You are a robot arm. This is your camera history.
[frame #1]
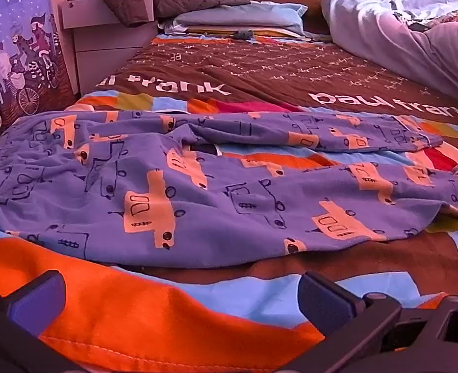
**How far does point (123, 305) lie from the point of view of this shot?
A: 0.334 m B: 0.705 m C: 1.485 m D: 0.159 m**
D

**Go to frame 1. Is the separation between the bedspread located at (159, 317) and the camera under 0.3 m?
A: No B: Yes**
B

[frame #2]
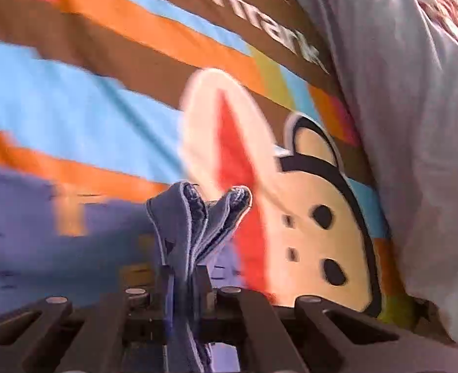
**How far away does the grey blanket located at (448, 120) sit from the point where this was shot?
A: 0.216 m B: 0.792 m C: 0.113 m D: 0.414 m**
D

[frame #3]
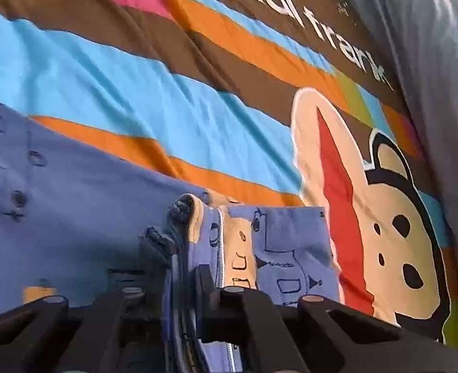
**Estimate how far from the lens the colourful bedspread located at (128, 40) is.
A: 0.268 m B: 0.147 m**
A

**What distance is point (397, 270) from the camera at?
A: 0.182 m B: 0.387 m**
B

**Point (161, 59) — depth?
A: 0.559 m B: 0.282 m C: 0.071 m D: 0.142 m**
B

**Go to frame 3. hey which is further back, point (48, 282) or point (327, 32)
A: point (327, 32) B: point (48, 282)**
A

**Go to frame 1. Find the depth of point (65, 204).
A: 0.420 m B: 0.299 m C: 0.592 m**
B

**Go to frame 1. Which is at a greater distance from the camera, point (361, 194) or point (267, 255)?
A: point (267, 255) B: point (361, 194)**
B

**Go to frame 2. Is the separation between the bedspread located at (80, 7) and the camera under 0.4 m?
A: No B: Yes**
B

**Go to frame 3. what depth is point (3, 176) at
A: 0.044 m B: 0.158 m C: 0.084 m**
B

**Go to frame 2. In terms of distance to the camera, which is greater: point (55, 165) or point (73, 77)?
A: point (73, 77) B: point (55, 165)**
A

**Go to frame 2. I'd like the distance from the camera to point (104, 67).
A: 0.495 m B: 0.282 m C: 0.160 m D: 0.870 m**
B

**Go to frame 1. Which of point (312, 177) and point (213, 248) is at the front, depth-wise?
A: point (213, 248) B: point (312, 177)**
A

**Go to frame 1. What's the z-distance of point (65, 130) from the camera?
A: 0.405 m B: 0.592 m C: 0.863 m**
A

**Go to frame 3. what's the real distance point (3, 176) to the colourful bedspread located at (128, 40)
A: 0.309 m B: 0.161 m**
B

